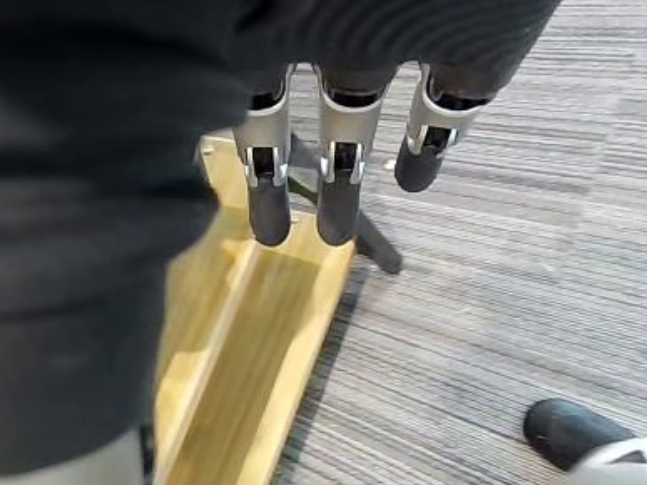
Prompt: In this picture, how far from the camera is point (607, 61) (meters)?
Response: 0.612 meters

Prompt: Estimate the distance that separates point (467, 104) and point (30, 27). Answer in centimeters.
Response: 10.3 centimeters

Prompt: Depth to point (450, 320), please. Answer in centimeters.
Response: 59.5 centimeters

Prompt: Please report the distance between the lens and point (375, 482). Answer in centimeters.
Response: 57.5 centimeters

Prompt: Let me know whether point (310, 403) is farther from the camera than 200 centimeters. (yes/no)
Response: No

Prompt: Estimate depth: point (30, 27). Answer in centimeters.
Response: 3.8 centimeters

